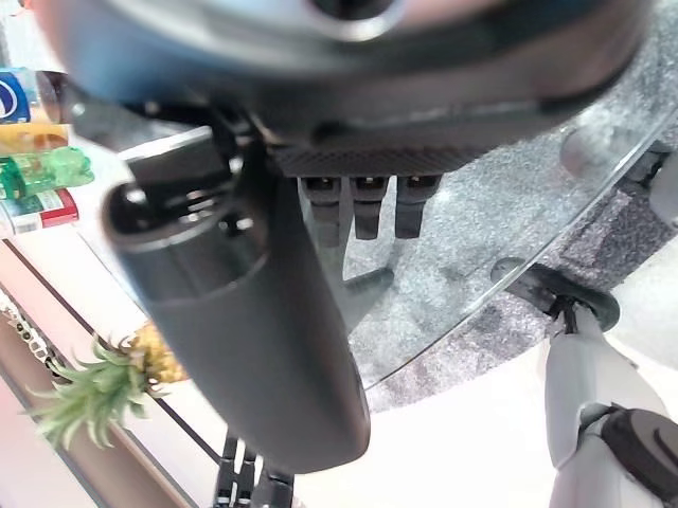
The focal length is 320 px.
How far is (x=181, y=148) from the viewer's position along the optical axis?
50 millimetres

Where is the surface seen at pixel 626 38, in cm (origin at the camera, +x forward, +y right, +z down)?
(4.3, 4.0, -3.1)

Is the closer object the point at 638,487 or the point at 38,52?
the point at 638,487

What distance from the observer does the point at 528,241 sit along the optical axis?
0.223m

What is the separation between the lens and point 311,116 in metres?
0.051

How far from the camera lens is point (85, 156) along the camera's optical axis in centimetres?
48.2

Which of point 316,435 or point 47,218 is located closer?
point 316,435

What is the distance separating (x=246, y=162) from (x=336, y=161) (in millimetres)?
21

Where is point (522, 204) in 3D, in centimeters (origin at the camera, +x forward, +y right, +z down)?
(21.8, 12.5, -4.0)

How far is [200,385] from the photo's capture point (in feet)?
0.220

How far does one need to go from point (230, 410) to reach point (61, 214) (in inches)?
23.10

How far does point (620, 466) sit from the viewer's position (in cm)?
23.1

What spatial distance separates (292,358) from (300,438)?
0.027m

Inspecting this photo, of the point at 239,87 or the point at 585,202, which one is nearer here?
the point at 239,87

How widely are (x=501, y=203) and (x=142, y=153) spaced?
227mm

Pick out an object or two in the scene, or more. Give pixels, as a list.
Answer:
- pineapple [117, 375]

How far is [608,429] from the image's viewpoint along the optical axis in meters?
0.255

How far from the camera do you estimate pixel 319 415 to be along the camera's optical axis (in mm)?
75
